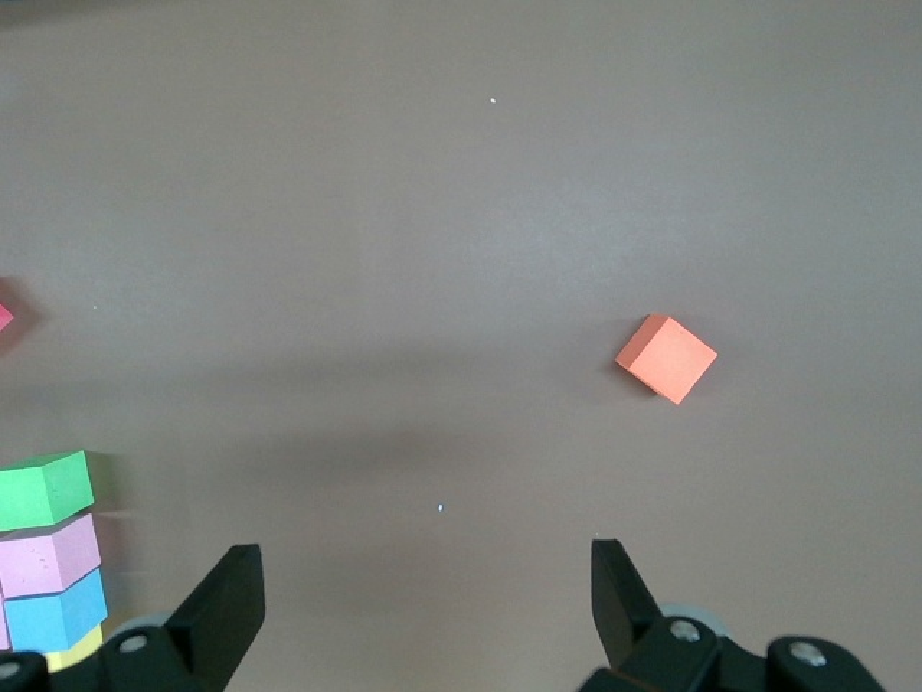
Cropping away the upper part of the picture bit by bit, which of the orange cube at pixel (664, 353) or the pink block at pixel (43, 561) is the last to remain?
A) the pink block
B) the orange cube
A

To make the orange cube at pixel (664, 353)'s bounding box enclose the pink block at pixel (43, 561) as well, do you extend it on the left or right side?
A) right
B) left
B

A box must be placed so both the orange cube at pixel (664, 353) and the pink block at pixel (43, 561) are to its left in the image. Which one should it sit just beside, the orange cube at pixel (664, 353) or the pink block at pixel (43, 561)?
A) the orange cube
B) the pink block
A

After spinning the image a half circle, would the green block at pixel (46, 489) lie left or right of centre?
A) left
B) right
B

